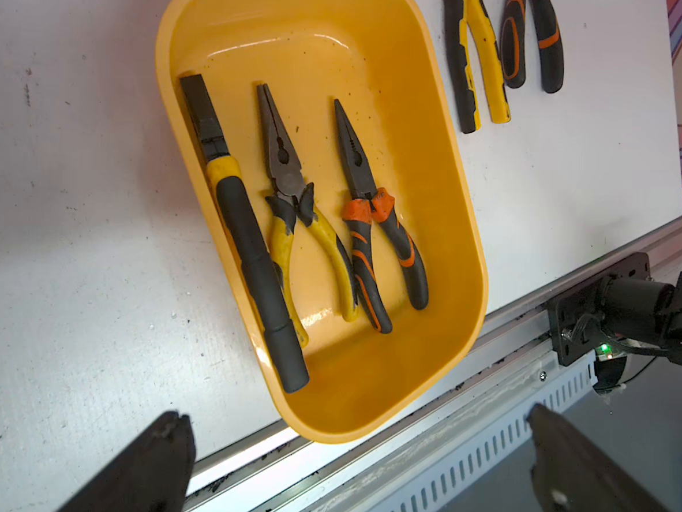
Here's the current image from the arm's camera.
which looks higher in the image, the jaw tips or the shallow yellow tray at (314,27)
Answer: The shallow yellow tray at (314,27).
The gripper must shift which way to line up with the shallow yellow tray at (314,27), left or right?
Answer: Left.
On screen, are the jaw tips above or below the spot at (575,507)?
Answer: Above.
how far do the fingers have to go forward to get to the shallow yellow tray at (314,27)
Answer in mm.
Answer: Approx. 233 millimeters.
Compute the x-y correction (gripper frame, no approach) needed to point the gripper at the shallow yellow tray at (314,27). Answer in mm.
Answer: Left: 28 millimeters, then up: 76 millimeters.
